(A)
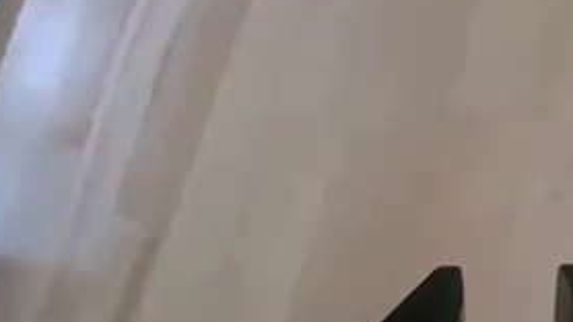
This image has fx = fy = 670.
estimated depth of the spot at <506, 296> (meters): 0.263
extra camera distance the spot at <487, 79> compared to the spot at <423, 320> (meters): 0.211
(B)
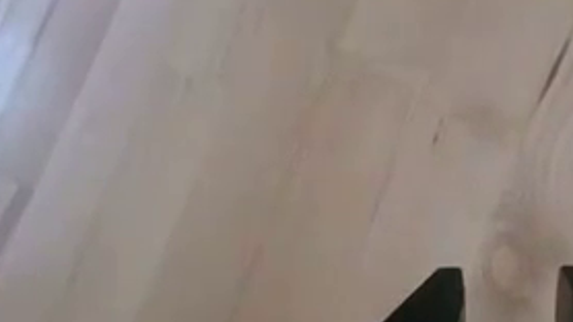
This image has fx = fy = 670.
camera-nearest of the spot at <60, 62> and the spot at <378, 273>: spot at <378, 273>
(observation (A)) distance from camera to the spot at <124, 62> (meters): 0.444
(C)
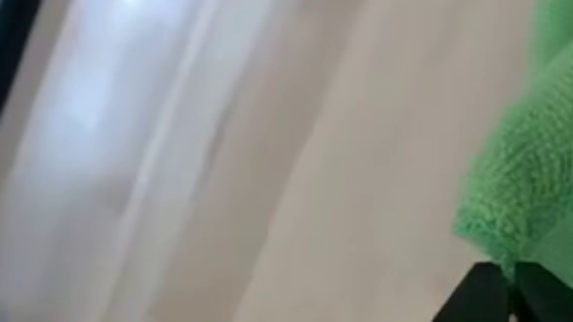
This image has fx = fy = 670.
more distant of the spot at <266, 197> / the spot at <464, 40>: spot at <266, 197>
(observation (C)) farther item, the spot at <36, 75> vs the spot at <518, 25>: spot at <36, 75>
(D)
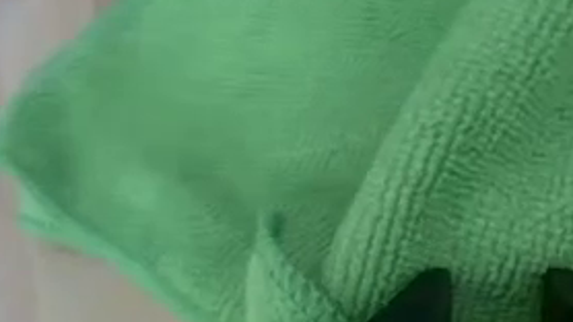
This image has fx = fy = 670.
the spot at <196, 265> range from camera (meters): 0.163
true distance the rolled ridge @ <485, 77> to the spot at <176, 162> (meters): 0.100
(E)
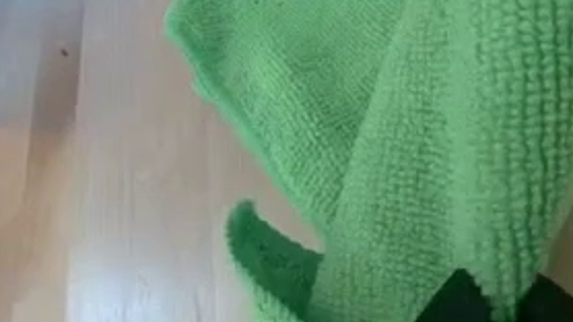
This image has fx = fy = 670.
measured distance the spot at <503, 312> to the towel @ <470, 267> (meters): 0.009
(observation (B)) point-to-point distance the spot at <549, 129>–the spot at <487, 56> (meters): 0.042
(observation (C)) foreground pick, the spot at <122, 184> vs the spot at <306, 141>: spot at <306, 141>
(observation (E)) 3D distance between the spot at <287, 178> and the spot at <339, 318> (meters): 0.052
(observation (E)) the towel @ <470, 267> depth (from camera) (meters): 0.096
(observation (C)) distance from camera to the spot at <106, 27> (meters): 0.386
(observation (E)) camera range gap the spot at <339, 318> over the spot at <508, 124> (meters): 0.035
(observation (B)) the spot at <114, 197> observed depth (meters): 0.346
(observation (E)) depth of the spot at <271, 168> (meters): 0.184
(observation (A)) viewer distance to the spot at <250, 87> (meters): 0.376
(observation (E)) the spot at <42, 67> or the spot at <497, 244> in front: spot at <497, 244>
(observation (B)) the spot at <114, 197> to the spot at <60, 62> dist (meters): 0.093
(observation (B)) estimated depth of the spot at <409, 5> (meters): 0.290
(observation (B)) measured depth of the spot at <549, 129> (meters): 0.240
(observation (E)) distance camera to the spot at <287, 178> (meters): 0.177
